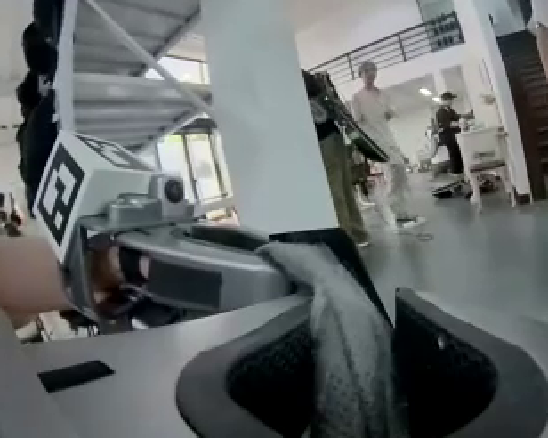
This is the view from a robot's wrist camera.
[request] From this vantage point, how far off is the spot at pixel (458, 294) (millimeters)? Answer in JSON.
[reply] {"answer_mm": 1096}
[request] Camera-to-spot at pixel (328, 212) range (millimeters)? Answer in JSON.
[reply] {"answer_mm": 922}
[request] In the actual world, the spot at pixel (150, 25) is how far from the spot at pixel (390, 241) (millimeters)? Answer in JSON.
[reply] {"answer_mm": 2184}
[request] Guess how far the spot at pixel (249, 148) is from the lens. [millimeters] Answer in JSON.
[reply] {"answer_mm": 789}
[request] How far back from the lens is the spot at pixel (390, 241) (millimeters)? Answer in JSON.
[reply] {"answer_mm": 2145}
